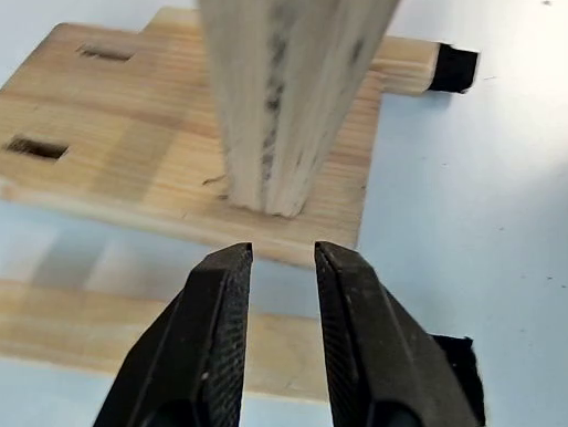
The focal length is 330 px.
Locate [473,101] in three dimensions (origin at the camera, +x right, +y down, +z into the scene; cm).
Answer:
(13.7, -8.1, 25.2)

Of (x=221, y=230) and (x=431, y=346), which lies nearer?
(x=431, y=346)

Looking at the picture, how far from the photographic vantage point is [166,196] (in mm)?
172

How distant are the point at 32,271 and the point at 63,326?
0.053m

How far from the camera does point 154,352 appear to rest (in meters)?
0.059

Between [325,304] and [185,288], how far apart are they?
3.5 cm

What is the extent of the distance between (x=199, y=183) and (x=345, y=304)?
0.128 m

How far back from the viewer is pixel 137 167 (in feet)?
0.590

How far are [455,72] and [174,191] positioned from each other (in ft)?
0.671

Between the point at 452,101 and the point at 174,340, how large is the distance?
0.854 feet

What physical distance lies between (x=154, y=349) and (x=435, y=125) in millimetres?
237

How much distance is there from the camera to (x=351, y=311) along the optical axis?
6.5 centimetres

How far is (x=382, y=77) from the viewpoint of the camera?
0.762 ft

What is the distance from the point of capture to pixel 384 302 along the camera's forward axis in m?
0.067

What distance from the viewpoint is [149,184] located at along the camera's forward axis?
0.175 meters

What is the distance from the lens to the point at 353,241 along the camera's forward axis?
164 mm

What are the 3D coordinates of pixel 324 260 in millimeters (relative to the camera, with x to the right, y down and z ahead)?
(10, 12, 86)

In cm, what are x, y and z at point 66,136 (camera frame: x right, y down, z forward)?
(-12.3, -4.3, 18.8)

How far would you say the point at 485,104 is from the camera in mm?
251
